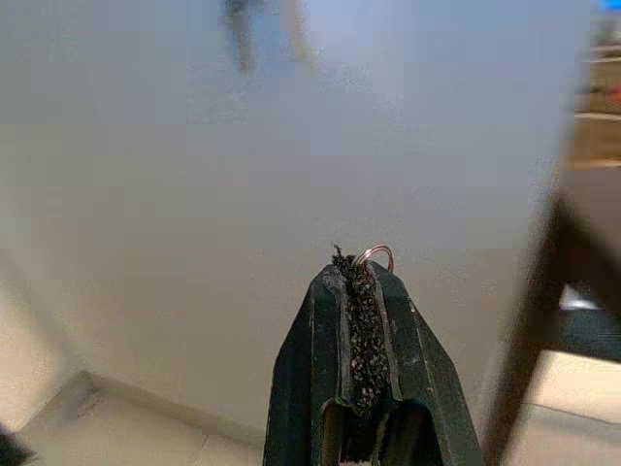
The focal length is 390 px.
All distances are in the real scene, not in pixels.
The spot at <204, 64> and the spot at <377, 400> are 37.4 centimetres apart.
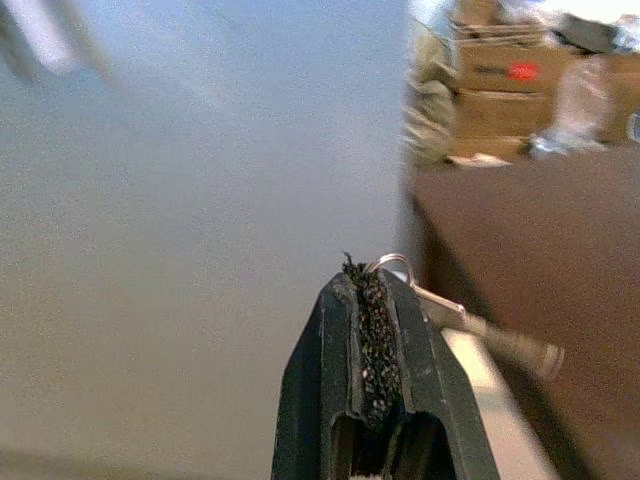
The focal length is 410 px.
The spot at <370, 50> and the spot at <271, 87> are 7.1 centimetres apart.
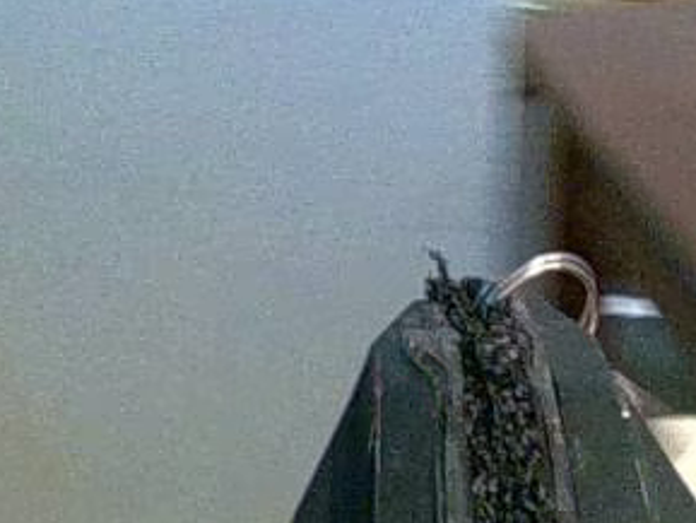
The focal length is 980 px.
The spot at <538, 357> and the spot at <198, 208> are 36.7 centimetres apart.
